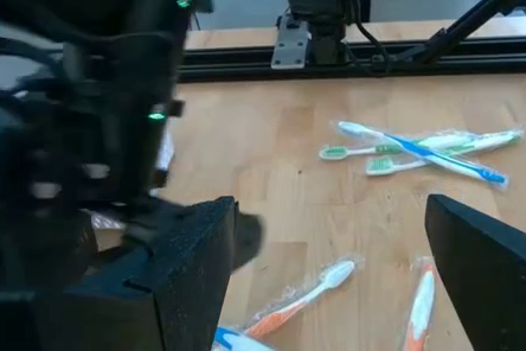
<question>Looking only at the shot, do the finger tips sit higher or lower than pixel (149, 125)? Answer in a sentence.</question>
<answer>In the shot, the finger tips appear lower than pixel (149, 125).</answer>
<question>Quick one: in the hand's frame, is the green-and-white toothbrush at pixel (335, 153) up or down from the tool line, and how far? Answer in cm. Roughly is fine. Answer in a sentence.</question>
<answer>The TCP, moving up or down in the gripper frame to center on the green-and-white toothbrush at pixel (335, 153), needs to go 11cm down.</answer>
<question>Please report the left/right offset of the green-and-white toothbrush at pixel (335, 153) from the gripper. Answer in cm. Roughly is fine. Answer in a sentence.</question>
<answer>Seen from the wrist camera, the green-and-white toothbrush at pixel (335, 153) is offset from the fingertips by 4cm to the right.</answer>
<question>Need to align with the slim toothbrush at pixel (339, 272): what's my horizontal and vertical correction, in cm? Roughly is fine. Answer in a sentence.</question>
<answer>Lining the jaws up with the slim toothbrush at pixel (339, 272) requires a translation of 3cm to the right and 17cm down.</answer>
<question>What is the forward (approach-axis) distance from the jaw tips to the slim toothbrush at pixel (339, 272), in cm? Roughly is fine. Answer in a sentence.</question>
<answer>The gripper's remaining advance to be level with the slim toothbrush at pixel (339, 272) is 18cm.</answer>
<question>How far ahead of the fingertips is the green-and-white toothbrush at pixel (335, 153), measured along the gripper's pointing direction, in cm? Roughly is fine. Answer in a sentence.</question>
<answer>To be level with the green-and-white toothbrush at pixel (335, 153), the gripper must still advance 32cm.</answer>
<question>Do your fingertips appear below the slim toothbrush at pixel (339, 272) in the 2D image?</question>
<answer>No.</answer>
